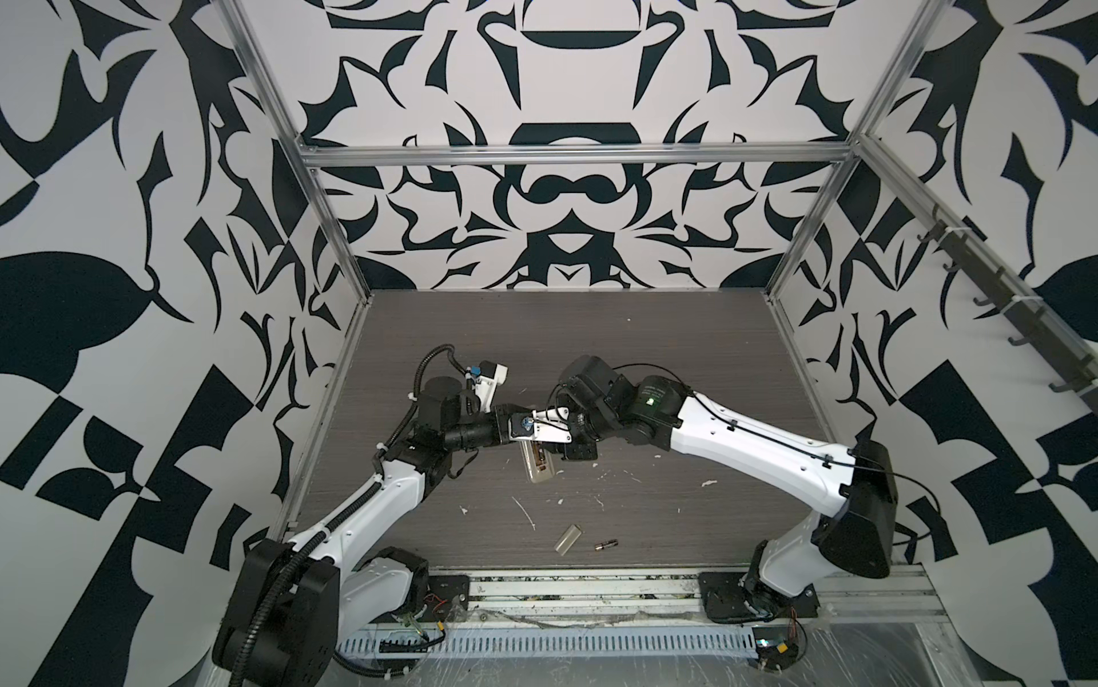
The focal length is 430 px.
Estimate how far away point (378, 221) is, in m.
1.097
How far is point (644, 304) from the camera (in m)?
1.256
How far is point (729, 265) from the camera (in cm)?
121.3
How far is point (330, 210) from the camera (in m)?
1.051
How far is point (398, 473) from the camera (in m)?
0.573
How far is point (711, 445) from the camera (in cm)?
49.4
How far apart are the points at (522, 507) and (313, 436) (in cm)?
52.4
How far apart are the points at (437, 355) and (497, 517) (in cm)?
39.5
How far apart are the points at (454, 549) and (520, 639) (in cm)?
18.9
